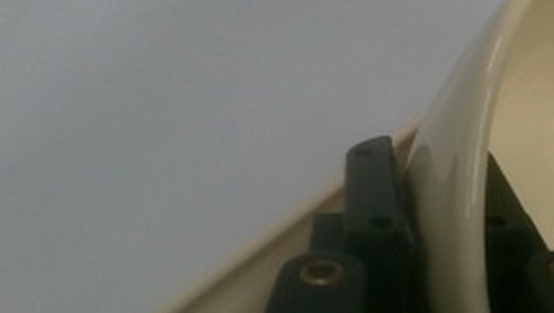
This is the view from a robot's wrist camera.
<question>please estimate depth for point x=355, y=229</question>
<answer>Around 2.9 in.</answer>
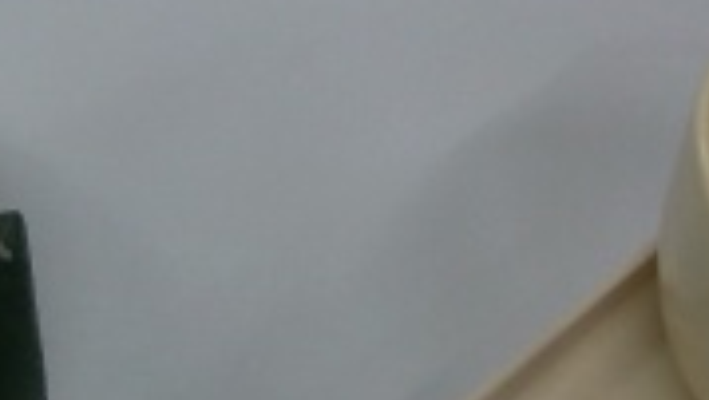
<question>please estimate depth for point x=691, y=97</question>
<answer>Around 10.4 in.</answer>
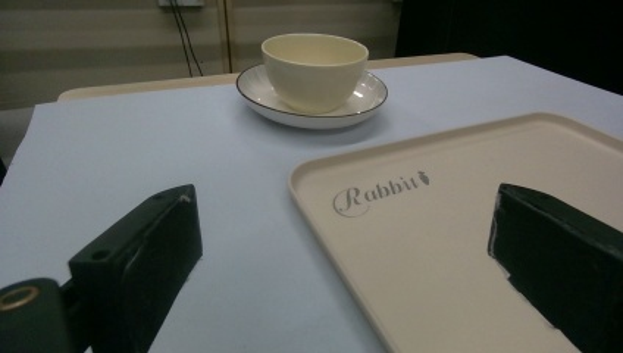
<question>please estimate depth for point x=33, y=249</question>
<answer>Around 8.3 in.</answer>
